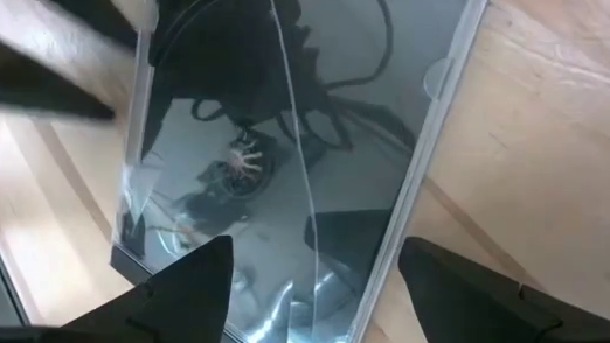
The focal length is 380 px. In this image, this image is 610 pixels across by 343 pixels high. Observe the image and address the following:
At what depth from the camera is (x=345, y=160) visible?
0.370 feet

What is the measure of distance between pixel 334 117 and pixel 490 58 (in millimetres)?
42

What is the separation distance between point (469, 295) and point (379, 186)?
0.04 m

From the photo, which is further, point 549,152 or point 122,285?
point 122,285

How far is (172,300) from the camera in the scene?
0.07 m

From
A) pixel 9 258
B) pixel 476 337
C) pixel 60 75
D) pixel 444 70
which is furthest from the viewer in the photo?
pixel 9 258

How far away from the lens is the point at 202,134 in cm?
14.4

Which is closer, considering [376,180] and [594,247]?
[594,247]

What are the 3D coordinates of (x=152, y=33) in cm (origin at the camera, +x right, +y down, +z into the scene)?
(-6.3, -5.7, 15.5)

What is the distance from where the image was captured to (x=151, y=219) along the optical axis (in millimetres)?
165

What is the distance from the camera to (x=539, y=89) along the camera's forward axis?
89 millimetres

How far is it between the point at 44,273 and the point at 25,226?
0.04 m

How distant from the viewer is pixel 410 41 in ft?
0.33

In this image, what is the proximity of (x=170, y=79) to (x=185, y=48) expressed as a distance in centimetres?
1.5

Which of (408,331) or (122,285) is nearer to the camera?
(408,331)

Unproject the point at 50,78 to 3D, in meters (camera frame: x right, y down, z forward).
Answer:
(-0.113, -0.041, 0.163)

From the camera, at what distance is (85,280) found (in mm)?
202

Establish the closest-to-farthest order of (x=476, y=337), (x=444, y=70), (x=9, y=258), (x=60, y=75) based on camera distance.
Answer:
(x=476, y=337), (x=444, y=70), (x=60, y=75), (x=9, y=258)

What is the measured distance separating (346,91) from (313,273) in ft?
0.19

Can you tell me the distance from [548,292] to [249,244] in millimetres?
89

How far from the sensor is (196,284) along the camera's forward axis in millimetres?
73

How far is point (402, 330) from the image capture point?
10.8cm

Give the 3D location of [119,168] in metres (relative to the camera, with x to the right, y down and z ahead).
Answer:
(-0.089, -0.001, 0.177)
